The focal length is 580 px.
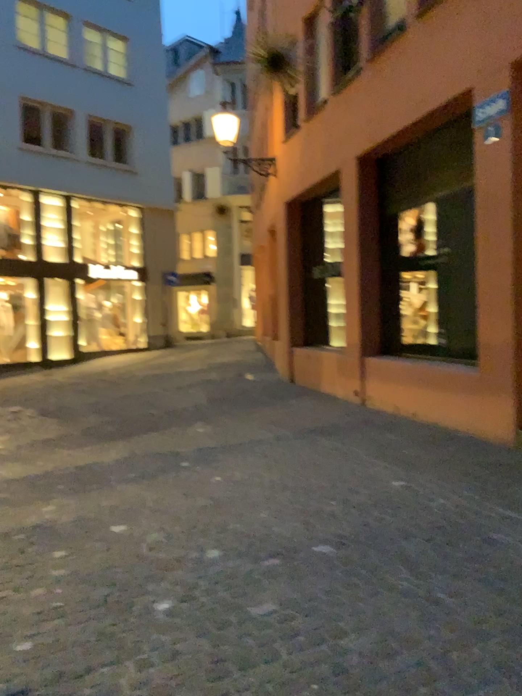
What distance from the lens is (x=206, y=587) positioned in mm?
2844

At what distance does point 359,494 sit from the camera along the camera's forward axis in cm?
404

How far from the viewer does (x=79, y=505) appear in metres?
4.40

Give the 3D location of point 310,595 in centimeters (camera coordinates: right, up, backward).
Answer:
(23, -117, -268)

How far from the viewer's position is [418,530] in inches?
132

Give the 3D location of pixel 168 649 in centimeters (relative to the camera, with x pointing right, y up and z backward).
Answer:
(-37, -124, -234)

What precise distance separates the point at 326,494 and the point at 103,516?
157cm

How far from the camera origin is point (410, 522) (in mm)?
3473

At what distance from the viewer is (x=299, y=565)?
3.00m

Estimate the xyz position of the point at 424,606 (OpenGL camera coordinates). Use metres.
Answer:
(0.71, -1.15, -2.51)

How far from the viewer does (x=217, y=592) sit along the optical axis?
277 cm

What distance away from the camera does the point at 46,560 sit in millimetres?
3355

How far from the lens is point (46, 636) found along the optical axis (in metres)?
2.53

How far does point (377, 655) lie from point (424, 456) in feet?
9.47

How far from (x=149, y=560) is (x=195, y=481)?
149cm
